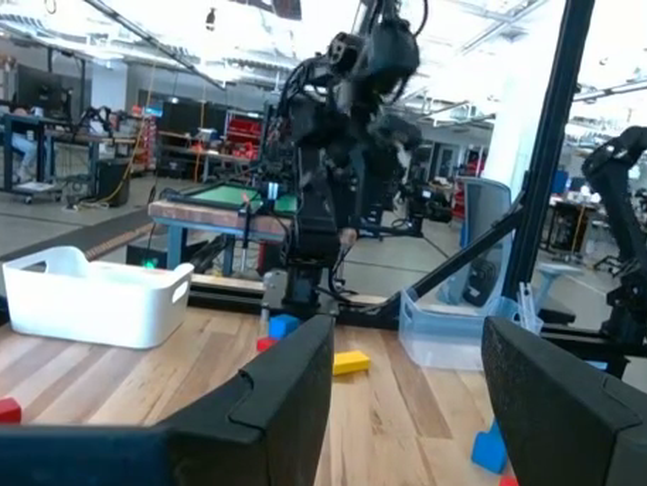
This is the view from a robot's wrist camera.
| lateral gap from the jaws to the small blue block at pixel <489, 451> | Right 9.9 cm. |
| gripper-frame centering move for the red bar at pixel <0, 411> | Left 32.4 cm, down 19.4 cm. |
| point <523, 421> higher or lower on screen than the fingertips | Lower. |
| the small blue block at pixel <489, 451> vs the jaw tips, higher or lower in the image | Lower. |
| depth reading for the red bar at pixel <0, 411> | 37.9 cm. |
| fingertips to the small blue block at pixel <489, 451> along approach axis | 25.1 cm. |
